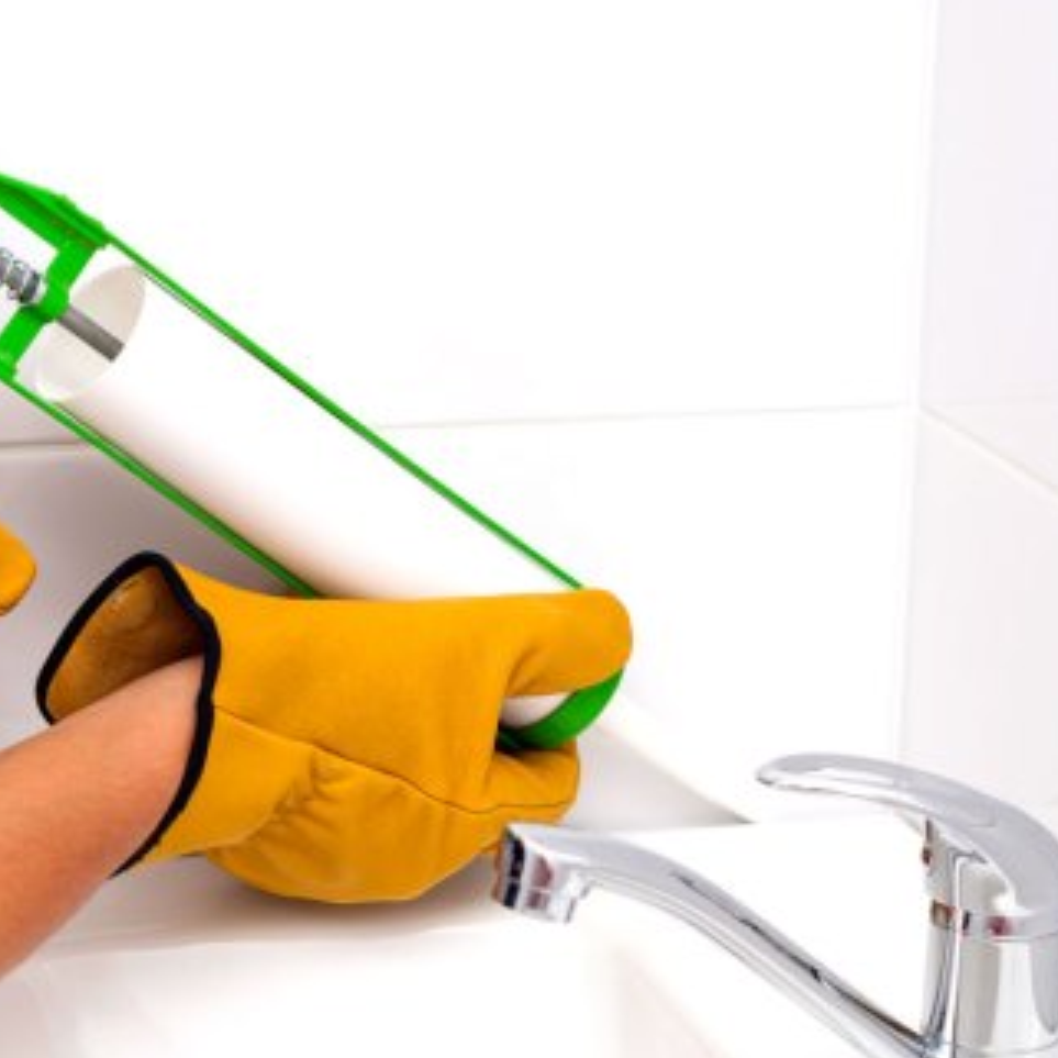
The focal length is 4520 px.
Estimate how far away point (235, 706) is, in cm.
150.1
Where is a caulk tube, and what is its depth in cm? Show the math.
Location: (288, 472)
Edges: (77, 308), (611, 690)
Apparent size = √((611 − 77)² + (690 − 308)²) = 657 px
True size ≈ 22.5 cm
Distance from the camera = focal length × true size / apparent size = 4520 × 22.5 / 657 = 154.8 cm
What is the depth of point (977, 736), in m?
1.640
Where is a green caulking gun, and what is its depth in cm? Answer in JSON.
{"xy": [130, 393], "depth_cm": 151.7}
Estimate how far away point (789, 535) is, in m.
1.685
